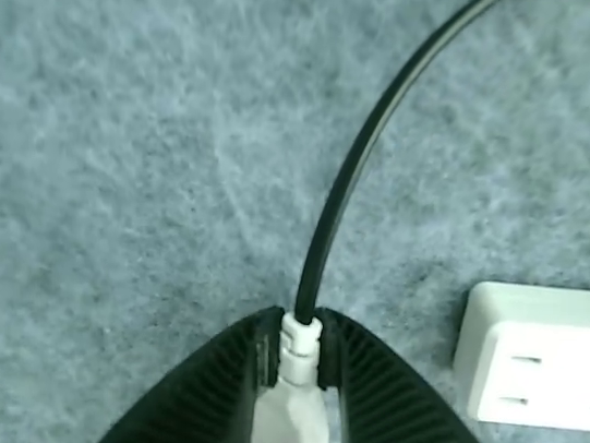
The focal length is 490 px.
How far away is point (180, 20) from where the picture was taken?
4.15 inches

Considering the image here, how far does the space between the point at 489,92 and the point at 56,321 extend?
12.1 cm

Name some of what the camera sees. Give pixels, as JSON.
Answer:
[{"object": "black cable", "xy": [358, 153]}]

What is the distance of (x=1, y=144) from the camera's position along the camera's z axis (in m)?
0.12

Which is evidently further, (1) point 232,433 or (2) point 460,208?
(2) point 460,208

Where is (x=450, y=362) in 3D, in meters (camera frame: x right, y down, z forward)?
(0.042, 0.038, 0.130)

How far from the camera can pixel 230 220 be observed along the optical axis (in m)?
0.12

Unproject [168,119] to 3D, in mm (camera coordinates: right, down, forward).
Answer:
(-28, -23, 113)

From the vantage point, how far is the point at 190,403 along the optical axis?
0.293 ft

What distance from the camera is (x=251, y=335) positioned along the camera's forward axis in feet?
0.36

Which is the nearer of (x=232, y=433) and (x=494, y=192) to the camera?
(x=232, y=433)

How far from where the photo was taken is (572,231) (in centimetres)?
11.5

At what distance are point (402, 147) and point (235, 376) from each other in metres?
0.06

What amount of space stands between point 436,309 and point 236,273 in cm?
5.2

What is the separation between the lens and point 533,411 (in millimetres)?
111

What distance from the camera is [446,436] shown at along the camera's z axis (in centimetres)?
8.1

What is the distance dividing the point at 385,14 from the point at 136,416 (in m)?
0.09
